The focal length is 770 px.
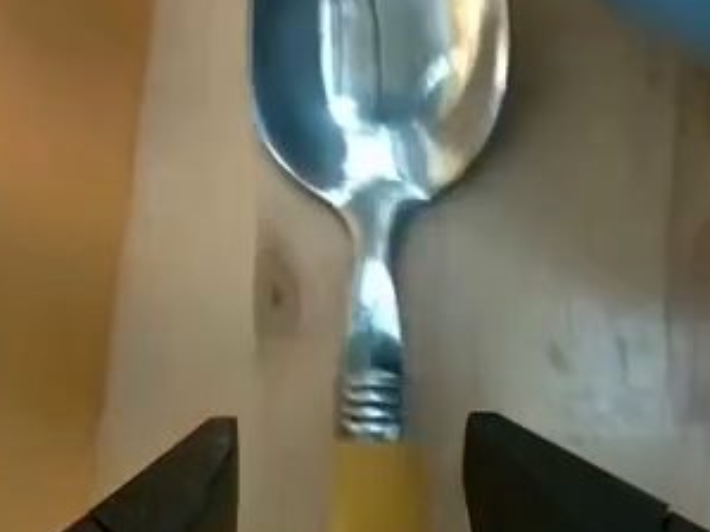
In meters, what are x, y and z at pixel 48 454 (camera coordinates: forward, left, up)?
(0.114, 0.048, -0.029)

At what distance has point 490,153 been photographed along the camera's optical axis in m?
0.127

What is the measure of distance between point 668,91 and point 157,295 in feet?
0.290

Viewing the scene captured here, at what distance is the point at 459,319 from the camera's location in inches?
4.85

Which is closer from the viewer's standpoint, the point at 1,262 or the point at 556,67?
the point at 1,262

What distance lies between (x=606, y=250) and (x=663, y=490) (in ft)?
0.120

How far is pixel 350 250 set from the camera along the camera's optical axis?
0.412ft

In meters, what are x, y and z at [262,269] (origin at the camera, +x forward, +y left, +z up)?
(0.128, 0.016, -0.001)

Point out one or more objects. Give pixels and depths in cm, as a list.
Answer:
- spoon (376, 160): 12.0 cm

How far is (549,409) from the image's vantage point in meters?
0.119

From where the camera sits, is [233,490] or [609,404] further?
[609,404]

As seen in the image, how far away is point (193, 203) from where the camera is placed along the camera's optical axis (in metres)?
0.131

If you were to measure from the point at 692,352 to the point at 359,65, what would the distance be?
0.066 meters

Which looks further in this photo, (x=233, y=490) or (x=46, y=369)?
(x=46, y=369)

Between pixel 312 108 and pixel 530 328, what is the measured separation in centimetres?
4.8

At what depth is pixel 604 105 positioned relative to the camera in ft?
0.416

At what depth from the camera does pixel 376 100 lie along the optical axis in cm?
12.0

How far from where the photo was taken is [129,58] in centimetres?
13.2
